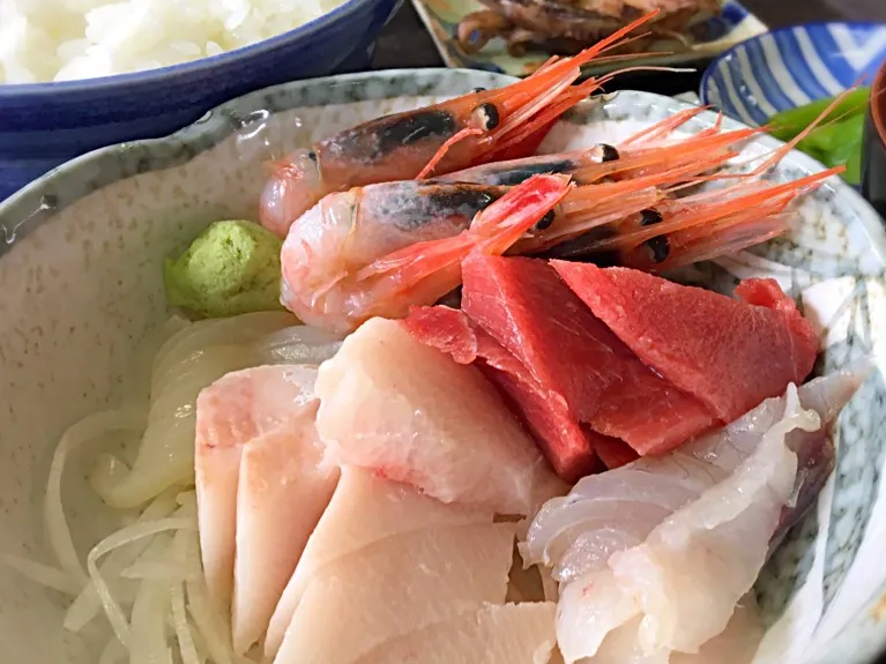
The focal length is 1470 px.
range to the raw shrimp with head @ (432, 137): 28.2 cm.
